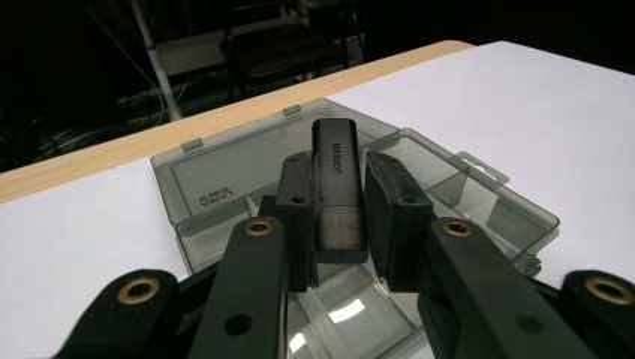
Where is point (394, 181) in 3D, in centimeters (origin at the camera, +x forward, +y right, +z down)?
(8.9, 2.1, 0.1)

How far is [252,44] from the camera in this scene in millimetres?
1253

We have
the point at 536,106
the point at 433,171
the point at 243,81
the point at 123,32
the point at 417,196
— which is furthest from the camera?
the point at 123,32

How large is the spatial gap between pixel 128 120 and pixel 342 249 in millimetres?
1783

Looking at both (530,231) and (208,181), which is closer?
(530,231)

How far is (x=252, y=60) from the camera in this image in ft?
3.691

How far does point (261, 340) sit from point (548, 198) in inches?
11.32

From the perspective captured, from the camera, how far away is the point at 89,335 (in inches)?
1.92

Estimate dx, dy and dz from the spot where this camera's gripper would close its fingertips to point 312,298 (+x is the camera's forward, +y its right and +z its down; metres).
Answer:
(0.052, -0.012, 0.053)

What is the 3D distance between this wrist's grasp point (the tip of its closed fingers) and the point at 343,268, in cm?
11.3

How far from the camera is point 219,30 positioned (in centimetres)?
152.8

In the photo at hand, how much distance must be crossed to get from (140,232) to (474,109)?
0.357 metres

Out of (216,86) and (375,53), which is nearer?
(375,53)

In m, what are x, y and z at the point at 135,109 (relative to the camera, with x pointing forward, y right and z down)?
(1.659, -0.935, -0.359)

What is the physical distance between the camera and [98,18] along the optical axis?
4.406ft

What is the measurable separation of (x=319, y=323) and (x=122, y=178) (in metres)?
0.244

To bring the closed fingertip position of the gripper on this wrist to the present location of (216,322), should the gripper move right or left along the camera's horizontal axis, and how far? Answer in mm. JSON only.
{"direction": "left", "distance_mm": 25}

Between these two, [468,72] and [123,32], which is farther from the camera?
[123,32]

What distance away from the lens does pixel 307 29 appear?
135.8cm

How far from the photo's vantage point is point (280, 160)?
1.008 ft

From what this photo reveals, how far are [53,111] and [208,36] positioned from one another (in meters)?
0.717

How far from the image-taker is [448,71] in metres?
0.446

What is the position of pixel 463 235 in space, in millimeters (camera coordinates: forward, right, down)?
(69, 31, 12)

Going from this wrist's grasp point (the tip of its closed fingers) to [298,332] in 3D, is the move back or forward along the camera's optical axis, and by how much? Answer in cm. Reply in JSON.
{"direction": "forward", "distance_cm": 7.3}

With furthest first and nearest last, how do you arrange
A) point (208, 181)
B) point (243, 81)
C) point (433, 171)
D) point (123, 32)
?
point (123, 32)
point (243, 81)
point (208, 181)
point (433, 171)

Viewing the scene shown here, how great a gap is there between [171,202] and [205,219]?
6.4cm

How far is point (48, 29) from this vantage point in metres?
1.177
